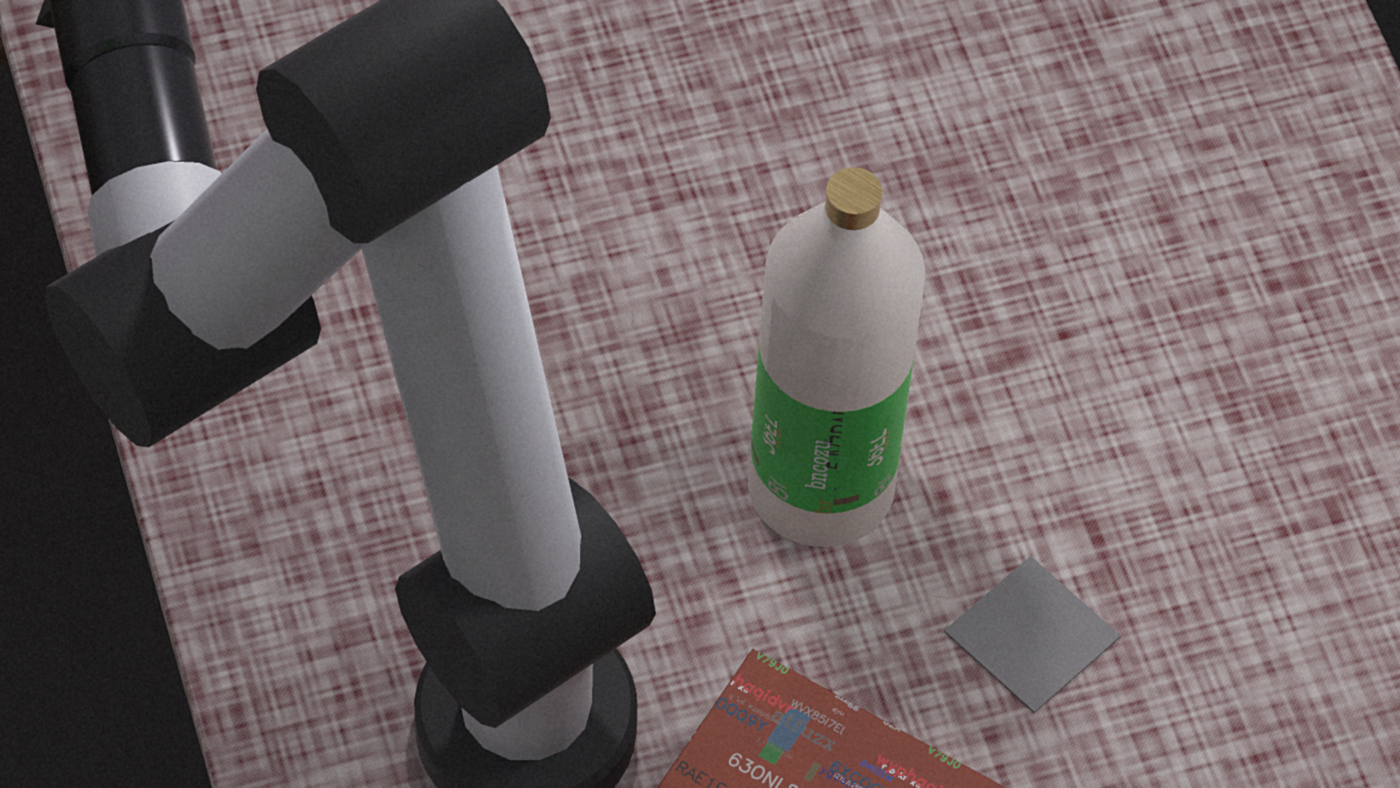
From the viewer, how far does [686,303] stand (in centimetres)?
262.3

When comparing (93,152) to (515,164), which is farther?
(515,164)

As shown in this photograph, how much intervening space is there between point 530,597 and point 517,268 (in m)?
0.214

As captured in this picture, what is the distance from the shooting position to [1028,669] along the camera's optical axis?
98.30 inches

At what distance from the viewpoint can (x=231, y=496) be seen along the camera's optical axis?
2.542 metres

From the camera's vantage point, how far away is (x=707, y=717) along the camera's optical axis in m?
2.397

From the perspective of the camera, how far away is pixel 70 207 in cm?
264.5

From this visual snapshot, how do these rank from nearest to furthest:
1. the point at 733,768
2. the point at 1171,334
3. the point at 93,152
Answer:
1. the point at 93,152
2. the point at 733,768
3. the point at 1171,334

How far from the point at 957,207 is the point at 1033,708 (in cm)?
35.1

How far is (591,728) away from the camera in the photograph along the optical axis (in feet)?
7.977

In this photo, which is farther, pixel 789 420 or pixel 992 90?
pixel 992 90

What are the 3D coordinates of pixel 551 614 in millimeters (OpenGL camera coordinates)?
(-79, -118, -2290)

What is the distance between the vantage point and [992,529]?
2548mm

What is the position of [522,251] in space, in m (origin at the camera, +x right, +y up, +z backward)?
(-0.109, 0.088, -2.639)

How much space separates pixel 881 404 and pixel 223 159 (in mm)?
496

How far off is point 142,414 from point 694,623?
45.8 cm

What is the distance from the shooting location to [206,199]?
213.6 cm
